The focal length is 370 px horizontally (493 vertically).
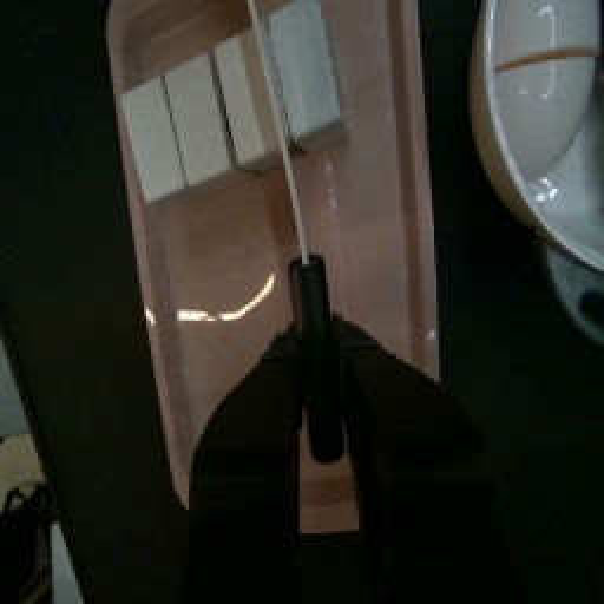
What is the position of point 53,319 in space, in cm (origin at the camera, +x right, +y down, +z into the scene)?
(-15.6, 0.9, 22.8)

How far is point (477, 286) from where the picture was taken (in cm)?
17.5

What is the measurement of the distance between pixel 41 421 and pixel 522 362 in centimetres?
28.7

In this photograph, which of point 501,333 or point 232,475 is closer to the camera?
point 232,475

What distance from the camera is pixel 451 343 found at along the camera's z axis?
0.593ft

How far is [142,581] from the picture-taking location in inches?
9.66

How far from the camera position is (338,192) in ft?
0.597

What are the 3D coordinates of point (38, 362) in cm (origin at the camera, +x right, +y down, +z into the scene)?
(-17.0, 3.0, 23.5)

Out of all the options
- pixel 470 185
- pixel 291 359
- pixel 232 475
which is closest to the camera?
pixel 232 475

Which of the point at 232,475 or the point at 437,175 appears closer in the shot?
the point at 232,475

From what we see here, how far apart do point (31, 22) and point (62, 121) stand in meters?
0.043

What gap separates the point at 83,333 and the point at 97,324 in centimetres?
1.2

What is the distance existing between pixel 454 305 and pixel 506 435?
0.055 m

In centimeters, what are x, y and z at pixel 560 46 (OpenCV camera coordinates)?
(9.0, -6.7, 12.9)

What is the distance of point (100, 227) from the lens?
214mm

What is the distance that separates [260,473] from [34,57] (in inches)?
9.34

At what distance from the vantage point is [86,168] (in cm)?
21.1

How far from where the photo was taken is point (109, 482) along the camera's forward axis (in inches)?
9.36

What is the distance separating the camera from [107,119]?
204 mm

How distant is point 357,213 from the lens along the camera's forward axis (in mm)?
182

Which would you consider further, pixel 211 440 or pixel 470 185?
pixel 470 185

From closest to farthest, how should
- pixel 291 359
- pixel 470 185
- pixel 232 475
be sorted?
pixel 232 475, pixel 291 359, pixel 470 185

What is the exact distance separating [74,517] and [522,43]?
315 millimetres
